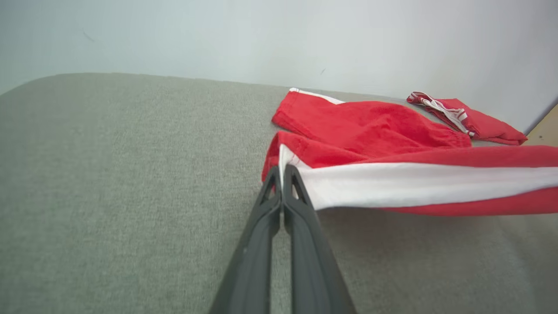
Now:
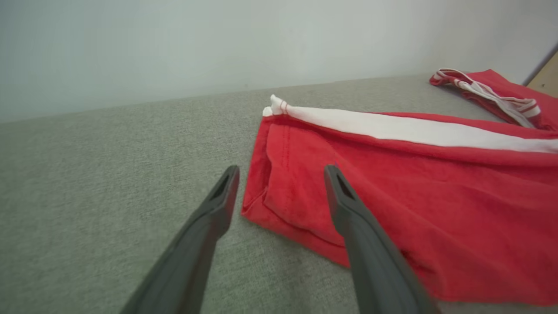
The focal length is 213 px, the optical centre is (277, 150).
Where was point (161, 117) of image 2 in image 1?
[235, 85]
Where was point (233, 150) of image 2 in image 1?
[270, 101]
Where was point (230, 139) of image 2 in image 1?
[269, 97]
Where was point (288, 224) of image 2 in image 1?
[291, 121]
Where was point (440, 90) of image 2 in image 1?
[413, 106]
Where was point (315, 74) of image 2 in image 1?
[331, 89]
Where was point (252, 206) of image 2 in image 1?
[277, 113]
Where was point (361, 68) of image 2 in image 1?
[368, 90]
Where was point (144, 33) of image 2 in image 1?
[227, 46]
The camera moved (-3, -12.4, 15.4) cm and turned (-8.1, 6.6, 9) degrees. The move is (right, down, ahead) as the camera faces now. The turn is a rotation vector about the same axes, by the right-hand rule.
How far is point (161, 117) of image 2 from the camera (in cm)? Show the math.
Match in image 1: (235, 85)
Lens distortion: small
Corrected for the turn = (235, 85) rotated by (8.1, -6.6, -9) degrees = (193, 58)
Disparity in y = 58 - 117 = -59 px
Pixels from centre = 58 - 150 = -92 px
Depth = (focal length * move down - pixels from centre * move ahead) / disparity = (213 * (-12.4) - (-92) * 15.4) / (-59) = (-2641.2 - (-1416.8)) / (-59) = -1224.4 / (-59) = 20.8 cm
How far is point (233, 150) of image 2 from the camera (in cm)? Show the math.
Match in image 1: (270, 101)
Lens distortion: small
Corrected for the turn = (270, 101) rotated by (8.1, -6.6, -9) degrees = (234, 71)
Disparity in y = 71 - 150 = -79 px
Pixels from centre = 71 - 150 = -79 px
Depth = (focal length * move down - pixels from centre * move ahead) / disparity = (213 * (-12.4) - (-79) * 15.4) / (-79) = (-2641.2 - (-1216.6)) / (-79) = -1424.6 / (-79) = 18.0 cm
